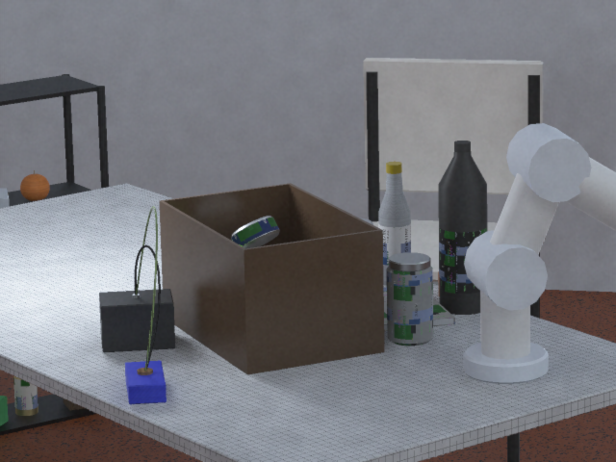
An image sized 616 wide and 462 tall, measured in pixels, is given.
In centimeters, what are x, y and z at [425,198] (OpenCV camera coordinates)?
(32.6, -8.9, 736.7)

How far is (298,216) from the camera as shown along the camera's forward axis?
15.995ft

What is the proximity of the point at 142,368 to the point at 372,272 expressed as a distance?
0.438 metres

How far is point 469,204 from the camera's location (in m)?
4.781

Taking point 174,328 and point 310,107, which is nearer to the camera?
point 174,328

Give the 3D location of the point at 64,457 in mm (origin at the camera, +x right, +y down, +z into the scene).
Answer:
(-561, 521, 6135)

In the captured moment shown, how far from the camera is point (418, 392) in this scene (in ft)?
14.492

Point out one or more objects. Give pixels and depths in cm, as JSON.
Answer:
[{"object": "jar", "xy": [409, 298], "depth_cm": 463.3}, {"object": "can", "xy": [256, 233], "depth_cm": 475.7}]

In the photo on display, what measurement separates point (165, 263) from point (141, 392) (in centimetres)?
47.9

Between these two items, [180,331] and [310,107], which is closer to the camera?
[180,331]

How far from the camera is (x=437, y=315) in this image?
15.718 feet

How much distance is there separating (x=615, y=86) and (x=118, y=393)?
119.41 inches

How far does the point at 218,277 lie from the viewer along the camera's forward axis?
459.0 centimetres

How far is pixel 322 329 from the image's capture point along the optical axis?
4.567 m

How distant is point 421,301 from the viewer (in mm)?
4639

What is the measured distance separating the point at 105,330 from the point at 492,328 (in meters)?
0.689

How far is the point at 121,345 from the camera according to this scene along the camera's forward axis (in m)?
4.662

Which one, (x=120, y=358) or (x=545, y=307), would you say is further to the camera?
(x=545, y=307)
